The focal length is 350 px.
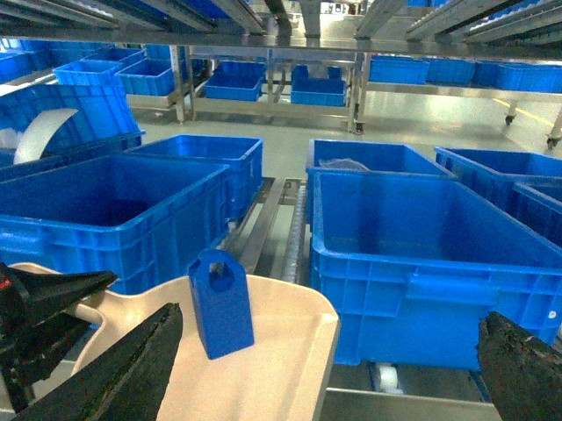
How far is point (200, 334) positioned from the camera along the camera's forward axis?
314 millimetres

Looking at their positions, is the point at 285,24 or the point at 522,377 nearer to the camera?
the point at 522,377

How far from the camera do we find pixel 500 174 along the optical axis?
0.805 m

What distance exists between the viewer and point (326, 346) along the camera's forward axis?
307 millimetres

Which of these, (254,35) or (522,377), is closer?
(522,377)

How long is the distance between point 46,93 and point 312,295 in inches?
35.36

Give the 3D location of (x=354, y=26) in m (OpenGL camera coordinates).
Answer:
(0.193, 0.551, -1.002)

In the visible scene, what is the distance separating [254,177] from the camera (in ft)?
3.389

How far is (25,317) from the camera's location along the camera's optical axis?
24.5 cm

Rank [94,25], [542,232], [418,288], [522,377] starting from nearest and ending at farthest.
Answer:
[522,377]
[418,288]
[542,232]
[94,25]

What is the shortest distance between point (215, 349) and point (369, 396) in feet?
0.660

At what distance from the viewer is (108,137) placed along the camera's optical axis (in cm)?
104.6

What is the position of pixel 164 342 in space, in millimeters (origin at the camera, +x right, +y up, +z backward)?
(-31, -31, -88)

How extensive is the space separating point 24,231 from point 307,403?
41.7 cm

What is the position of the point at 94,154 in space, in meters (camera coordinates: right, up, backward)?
(-0.531, 0.174, -0.961)

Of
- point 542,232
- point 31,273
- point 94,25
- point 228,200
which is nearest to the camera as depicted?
point 31,273

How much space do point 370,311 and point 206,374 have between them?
20.7cm

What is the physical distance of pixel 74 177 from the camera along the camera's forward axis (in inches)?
29.38

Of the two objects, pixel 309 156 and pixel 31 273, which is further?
pixel 309 156

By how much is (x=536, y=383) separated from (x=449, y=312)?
0.370 m

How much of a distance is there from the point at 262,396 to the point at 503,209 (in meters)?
0.747

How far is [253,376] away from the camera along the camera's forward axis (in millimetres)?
292

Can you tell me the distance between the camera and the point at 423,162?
98.6 cm
